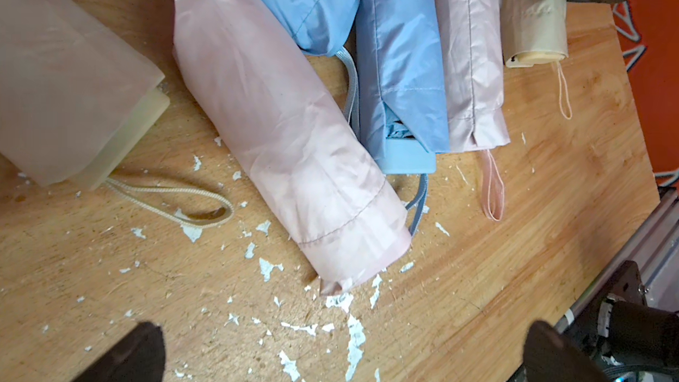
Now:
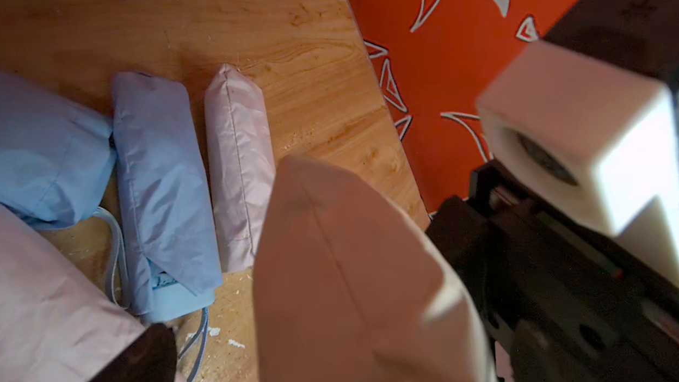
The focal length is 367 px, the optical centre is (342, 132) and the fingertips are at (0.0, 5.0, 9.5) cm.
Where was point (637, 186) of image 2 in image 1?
out of view
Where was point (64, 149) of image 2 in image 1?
out of view
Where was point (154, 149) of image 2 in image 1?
out of view
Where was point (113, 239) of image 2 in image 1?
[349, 85]
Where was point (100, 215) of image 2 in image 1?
[342, 56]
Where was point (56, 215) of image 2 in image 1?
[311, 43]
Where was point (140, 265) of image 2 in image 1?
[376, 110]
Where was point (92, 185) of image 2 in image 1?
[343, 17]
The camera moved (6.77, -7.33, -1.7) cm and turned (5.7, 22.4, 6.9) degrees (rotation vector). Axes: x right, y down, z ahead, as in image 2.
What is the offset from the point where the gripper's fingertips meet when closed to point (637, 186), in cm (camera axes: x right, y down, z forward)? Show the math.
In image 1: out of view, so can't triangulate
Depth by eye ~ 7.7 cm
Right of the camera = (x - centre x) * depth / focal length = (637 - 342) * 7.7 / 367 = 6.2 cm
Down from the camera = (y - centre y) * depth / focal length = (186 - 132) * 7.7 / 367 = 1.1 cm
Offset = (right, down, depth) - fingertips = (6.2, 1.1, 7.7) - (0.0, 5.0, 9.5) = (6.2, -3.9, -1.8) cm
Between the fingers? no
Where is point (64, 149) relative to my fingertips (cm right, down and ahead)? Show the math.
In image 1: out of view, so can't triangulate
Depth by eye ~ 22.8 cm
Right of the camera = (x - centre x) * depth / focal length = (64 - 342) * 22.8 / 367 = -17.3 cm
Down from the camera = (y - centre y) * depth / focal length = (149 - 132) * 22.8 / 367 = 1.1 cm
Offset = (right, down, depth) - fingertips = (-17.3, 1.1, 22.8) - (0.0, 5.0, 9.5) = (-17.3, -3.9, 13.3) cm
Between the fingers? no
